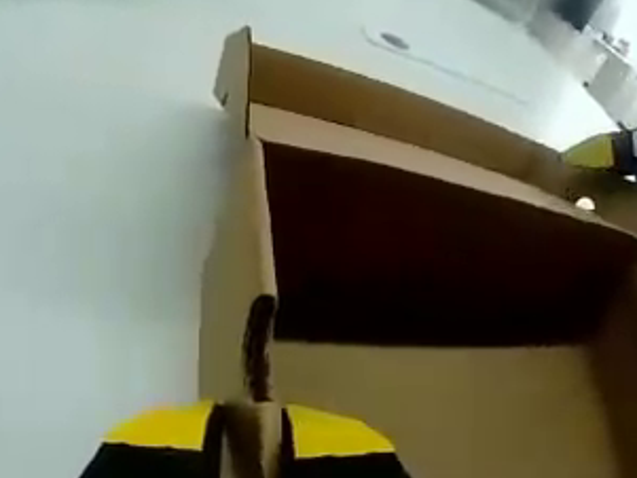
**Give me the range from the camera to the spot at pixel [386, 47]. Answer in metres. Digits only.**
0.508

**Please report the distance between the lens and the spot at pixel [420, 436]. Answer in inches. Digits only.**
7.2

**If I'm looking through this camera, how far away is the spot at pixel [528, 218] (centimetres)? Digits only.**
19.7

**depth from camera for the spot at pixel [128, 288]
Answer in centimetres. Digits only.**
19.2

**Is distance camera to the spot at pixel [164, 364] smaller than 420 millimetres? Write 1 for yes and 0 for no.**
1

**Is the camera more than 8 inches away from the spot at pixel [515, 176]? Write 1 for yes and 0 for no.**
1

